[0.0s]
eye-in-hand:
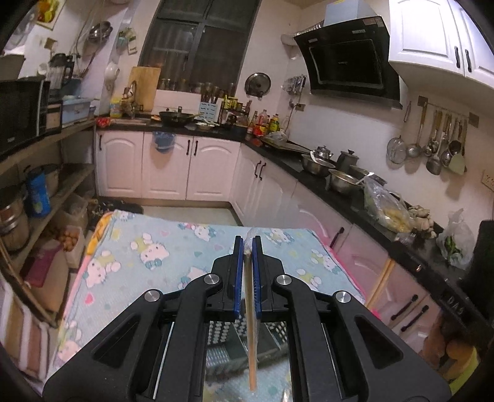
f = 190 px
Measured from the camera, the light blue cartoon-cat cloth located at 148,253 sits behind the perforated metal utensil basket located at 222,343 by 0.187 m.
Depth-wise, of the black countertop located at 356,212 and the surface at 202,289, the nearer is the surface at 202,289.
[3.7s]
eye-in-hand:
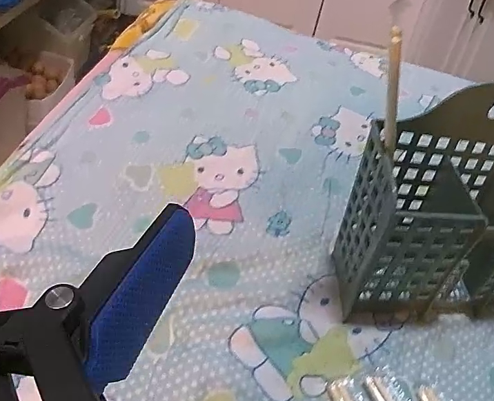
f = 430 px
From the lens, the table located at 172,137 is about 0.401 m away.
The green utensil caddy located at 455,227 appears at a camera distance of 0.225 m.
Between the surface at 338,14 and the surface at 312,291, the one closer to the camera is the surface at 312,291.
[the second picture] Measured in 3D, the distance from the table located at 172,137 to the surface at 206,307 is 0.182 m.
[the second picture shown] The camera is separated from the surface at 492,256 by 0.257 m.
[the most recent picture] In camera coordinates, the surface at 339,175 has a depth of 0.397 m.
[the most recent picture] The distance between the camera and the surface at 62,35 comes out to 1.114 m.
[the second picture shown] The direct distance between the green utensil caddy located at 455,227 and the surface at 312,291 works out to 0.113 m.
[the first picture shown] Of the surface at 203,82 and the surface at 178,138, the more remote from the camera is the surface at 203,82.
